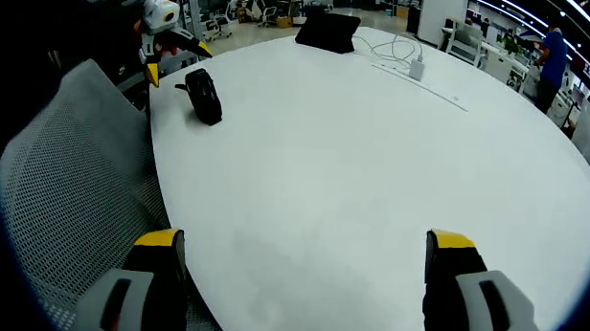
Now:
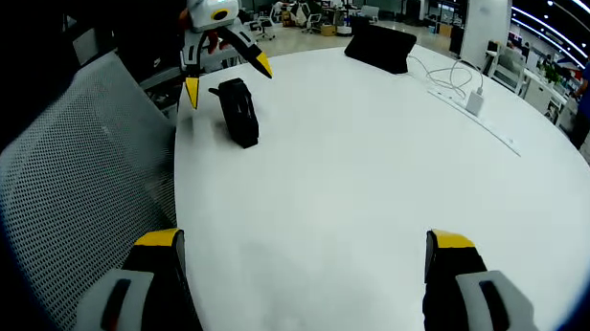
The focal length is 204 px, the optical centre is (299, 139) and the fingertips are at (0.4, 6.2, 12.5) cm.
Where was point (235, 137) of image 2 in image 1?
[202, 117]
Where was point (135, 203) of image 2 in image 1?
[125, 200]
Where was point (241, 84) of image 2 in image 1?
[204, 73]
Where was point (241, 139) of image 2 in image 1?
[207, 118]
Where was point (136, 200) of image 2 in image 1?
[125, 197]
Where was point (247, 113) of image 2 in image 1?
[210, 95]
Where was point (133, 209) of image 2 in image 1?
[123, 207]
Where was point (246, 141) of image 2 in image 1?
[212, 119]
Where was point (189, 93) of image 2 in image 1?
[152, 79]
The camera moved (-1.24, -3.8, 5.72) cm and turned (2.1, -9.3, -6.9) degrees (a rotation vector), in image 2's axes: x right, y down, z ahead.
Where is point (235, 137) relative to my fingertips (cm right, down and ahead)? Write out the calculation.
Match in image 1: (202, 117)
Lens distortion: too large to triangulate
Depth by eye ≈ 30.5 cm
Right of the camera ≈ -9.9 cm
Down from the camera ≈ -0.3 cm
From the fingertips = (right, down, depth) − fingertips = (-9.9, -0.3, 30.5) − (0.4, 6.2, 12.5) = (-10.3, -6.5, 18.0) cm
Between the fingers? no
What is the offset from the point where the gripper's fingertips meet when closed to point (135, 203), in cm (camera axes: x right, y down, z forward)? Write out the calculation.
Match in image 1: (125, 200)
Lens distortion: too large to triangulate
Depth by eye ≈ 17.7 cm
Right of the camera ≈ -19.7 cm
Down from the camera ≈ 7.7 cm
From the fingertips = (right, down, depth) − fingertips = (-19.7, 7.7, 17.7) − (0.4, 6.2, 12.5) = (-20.1, 1.5, 5.2) cm
Between the fingers? no
